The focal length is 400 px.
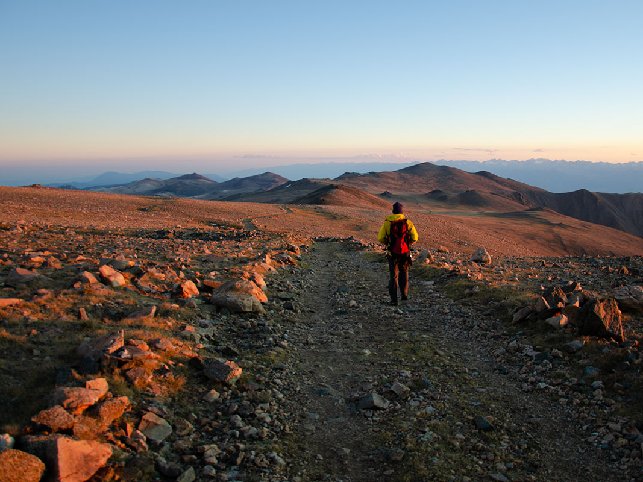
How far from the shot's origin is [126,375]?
589 cm

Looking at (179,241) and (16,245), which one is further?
(179,241)

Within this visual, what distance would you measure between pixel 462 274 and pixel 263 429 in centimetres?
1104

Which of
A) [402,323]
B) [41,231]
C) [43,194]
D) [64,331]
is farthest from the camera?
[43,194]

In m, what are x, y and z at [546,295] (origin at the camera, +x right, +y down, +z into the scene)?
(5.52, 1.34, 9.40)

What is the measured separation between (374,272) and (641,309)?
33.2 feet

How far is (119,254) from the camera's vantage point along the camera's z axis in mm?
14124

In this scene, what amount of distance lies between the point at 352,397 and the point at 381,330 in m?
3.47

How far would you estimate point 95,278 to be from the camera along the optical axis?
31.0 feet

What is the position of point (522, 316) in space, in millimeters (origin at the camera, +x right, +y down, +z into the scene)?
(4829, 1801, 9222)

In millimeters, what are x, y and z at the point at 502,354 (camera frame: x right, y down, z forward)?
(3792, 2374, 8060)

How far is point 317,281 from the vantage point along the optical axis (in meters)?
15.8

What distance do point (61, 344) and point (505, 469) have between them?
6.71 meters

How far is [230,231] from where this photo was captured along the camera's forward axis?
1147 inches

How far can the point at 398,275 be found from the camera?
14.1 metres

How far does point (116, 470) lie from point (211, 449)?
1038 millimetres

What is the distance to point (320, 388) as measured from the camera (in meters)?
6.99

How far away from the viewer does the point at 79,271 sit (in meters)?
10.4

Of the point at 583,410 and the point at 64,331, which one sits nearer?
the point at 583,410

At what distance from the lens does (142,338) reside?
23.0 feet

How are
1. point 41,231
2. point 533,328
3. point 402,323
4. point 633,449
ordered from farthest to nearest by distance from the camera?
point 41,231, point 402,323, point 533,328, point 633,449

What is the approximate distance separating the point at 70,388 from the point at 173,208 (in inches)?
1700

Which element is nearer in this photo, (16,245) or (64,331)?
(64,331)
